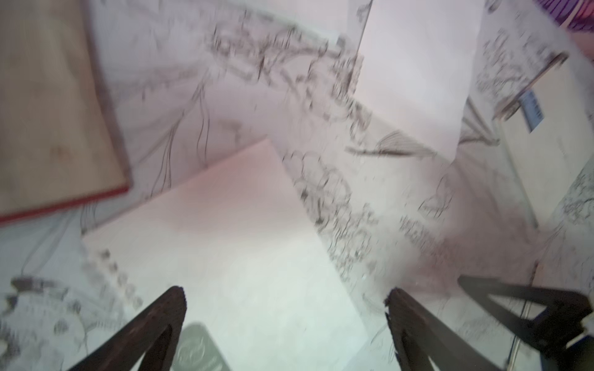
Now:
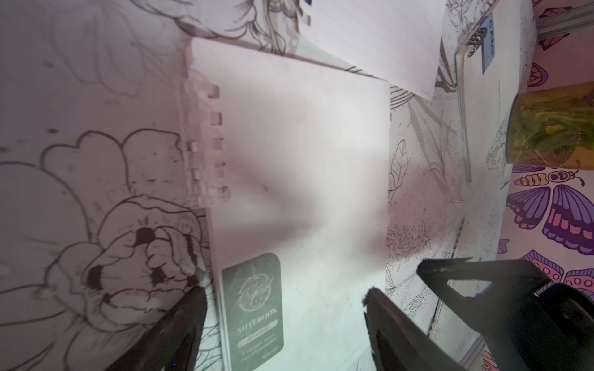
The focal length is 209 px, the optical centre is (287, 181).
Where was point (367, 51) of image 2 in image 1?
[412, 122]
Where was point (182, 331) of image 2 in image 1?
on the gripper
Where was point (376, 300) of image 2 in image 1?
on the gripper
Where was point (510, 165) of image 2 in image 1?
out of view
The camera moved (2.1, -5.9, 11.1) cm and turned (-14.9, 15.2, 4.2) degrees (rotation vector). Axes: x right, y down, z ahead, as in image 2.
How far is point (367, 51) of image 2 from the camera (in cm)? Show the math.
In image 1: (412, 122)
Lens distortion: small, but non-square pixels can throw off triangulation
Depth by eye ~ 13.9 cm
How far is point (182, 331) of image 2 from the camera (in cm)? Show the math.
In image 1: it moves with the camera, so can't triangulate
Depth by eye ~ 6.8 cm
